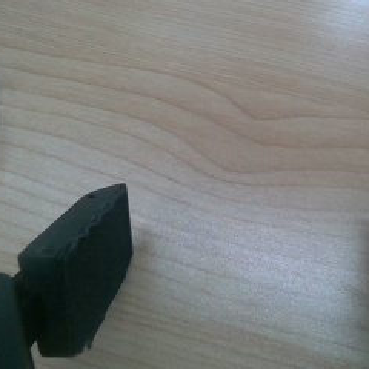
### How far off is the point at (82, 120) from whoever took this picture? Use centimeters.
13.4 centimeters

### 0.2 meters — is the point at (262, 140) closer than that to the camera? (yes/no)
yes

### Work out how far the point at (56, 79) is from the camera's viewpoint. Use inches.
5.8 inches

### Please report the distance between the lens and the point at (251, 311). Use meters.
0.093 meters

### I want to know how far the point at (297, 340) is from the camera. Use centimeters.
8.8 centimeters

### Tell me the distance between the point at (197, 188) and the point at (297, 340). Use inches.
2.2 inches

